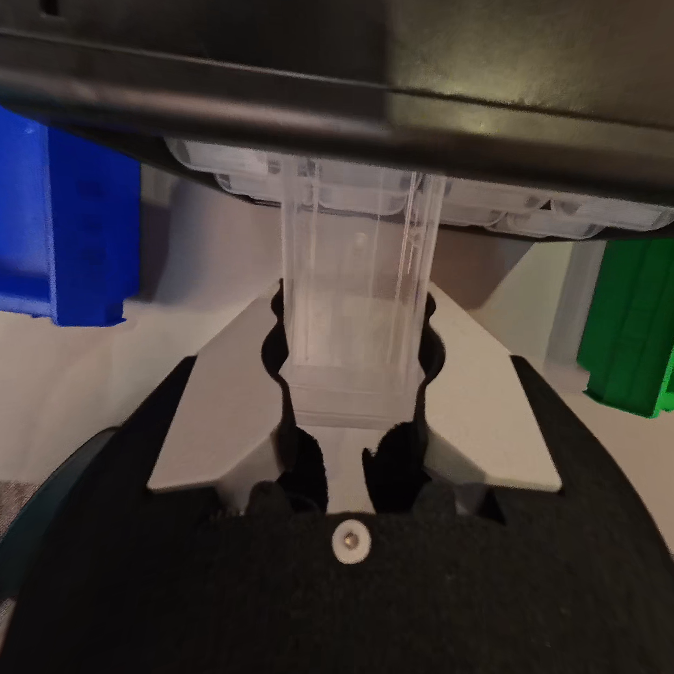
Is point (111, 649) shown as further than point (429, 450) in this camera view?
No

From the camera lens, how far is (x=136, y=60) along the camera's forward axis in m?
0.079

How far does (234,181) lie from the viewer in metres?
0.175

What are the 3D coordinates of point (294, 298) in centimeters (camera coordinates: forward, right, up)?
(15.3, -1.9, 1.9)

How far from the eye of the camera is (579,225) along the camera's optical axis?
0.591ft

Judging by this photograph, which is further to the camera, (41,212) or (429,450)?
(41,212)

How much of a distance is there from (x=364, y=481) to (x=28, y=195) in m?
0.418

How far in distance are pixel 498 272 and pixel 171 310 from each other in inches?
12.23

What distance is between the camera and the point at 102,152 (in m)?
0.240

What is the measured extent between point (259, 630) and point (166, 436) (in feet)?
0.139

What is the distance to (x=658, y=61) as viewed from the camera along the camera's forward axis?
6.9 centimetres

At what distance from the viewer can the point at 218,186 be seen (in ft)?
0.668

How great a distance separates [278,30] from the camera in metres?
0.075

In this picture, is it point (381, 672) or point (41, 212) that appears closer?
point (381, 672)

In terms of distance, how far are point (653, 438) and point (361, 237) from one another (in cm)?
39.0

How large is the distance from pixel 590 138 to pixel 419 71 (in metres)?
0.046

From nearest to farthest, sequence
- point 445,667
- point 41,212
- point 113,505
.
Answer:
point 445,667
point 113,505
point 41,212

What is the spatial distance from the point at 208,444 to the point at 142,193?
1.006ft

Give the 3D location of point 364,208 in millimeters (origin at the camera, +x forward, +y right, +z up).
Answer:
(138, 13, 57)

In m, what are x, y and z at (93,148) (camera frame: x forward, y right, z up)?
(0.230, -0.168, 0.132)

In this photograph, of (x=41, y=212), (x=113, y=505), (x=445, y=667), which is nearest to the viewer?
(x=445, y=667)

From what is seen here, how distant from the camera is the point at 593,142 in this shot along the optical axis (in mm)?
76

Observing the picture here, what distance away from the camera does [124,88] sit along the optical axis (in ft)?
0.269
